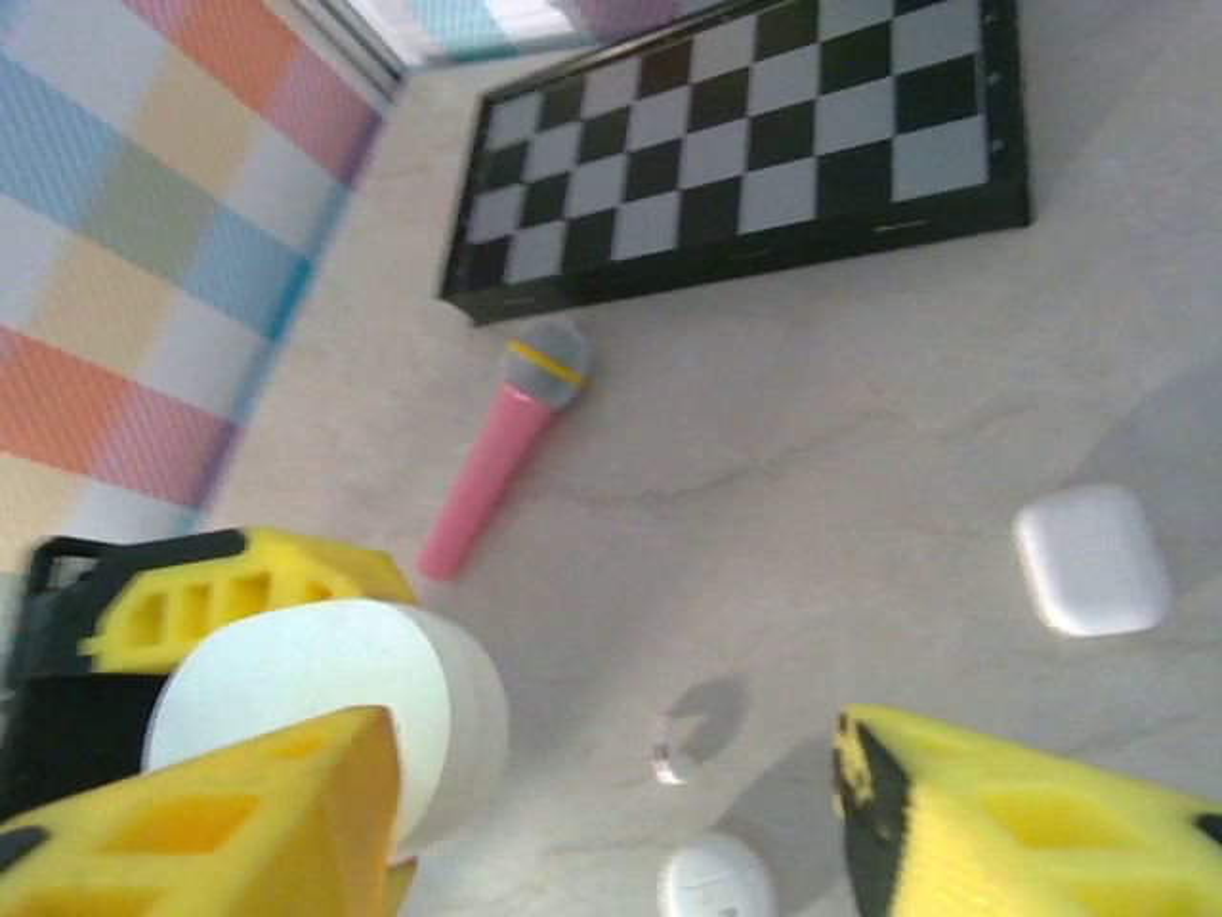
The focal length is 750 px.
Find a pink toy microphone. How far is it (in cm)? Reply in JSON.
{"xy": [501, 449], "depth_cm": 45.9}
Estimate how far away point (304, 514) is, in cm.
57.3
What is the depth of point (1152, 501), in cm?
30.8
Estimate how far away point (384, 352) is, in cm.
59.1
